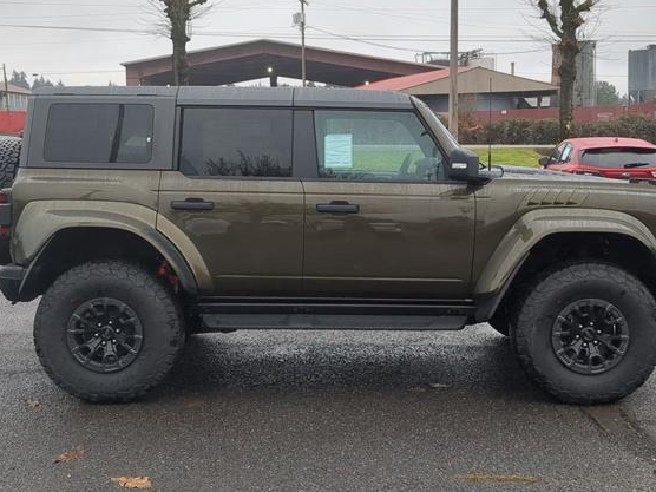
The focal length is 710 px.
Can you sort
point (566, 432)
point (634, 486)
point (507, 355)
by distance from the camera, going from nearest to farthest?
1. point (634, 486)
2. point (566, 432)
3. point (507, 355)

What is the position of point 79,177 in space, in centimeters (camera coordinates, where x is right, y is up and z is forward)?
(-152, 42, 435)

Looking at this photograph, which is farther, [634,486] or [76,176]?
[76,176]

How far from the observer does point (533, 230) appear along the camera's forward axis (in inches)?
168

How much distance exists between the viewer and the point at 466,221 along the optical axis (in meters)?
4.32

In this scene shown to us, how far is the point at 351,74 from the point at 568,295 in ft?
158

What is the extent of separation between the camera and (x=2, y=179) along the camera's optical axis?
455 centimetres

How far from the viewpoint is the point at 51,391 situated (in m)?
4.73

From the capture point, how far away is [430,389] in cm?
475

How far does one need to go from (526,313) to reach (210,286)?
196cm

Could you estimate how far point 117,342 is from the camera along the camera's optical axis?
4.40 m

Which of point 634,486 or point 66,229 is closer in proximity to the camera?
point 634,486

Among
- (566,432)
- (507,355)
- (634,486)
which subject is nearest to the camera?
(634,486)

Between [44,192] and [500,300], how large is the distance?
114 inches

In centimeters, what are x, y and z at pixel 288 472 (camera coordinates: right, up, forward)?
(-20, -113, 357)

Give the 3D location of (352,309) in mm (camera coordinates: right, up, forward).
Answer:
(152, -400, 4464)

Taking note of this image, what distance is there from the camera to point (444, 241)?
14.2 feet

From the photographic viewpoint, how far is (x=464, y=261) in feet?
14.3

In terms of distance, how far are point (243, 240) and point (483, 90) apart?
3853cm

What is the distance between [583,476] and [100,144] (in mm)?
3333

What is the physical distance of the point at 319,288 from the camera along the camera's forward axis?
14.6ft

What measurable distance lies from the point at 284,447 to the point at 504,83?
41.7 m

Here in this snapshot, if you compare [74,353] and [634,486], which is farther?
[74,353]
